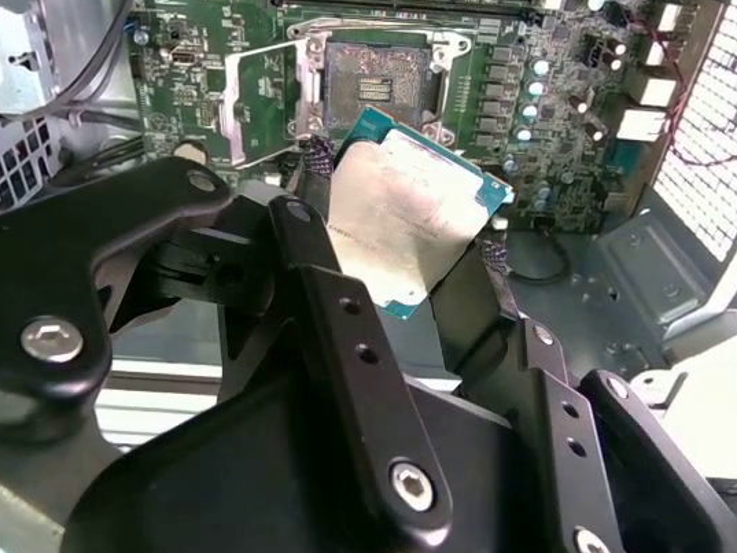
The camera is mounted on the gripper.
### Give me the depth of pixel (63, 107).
33.2 centimetres

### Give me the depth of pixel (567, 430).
8.9 centimetres

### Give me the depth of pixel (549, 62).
30.6 centimetres

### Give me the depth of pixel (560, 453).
8.3 centimetres

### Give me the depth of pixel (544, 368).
10.6 centimetres

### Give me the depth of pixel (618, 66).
29.7 centimetres

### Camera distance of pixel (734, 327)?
24.0 centimetres

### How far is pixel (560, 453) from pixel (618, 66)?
27.9 centimetres

